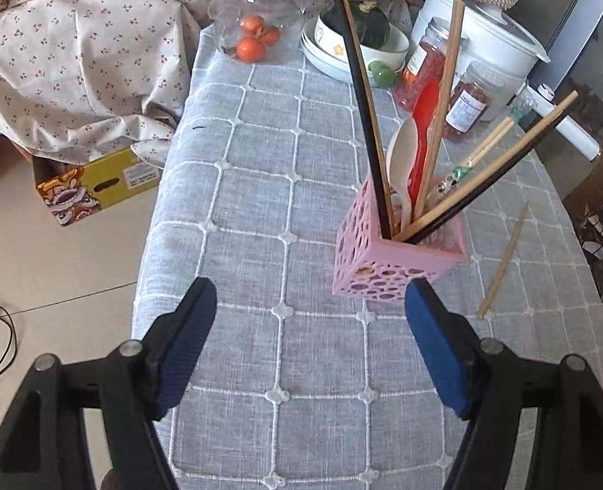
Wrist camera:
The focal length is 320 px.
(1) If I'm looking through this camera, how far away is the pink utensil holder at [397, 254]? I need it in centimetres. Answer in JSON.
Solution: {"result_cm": 20.2}
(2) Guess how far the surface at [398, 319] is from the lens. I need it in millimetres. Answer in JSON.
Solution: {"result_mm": 273}
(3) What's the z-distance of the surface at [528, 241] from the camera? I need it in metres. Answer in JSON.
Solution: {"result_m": 0.359}
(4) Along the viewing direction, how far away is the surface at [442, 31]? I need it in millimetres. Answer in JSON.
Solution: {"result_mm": 317}
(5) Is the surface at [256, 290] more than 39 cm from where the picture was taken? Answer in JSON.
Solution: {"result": false}
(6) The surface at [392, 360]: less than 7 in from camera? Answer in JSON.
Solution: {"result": false}
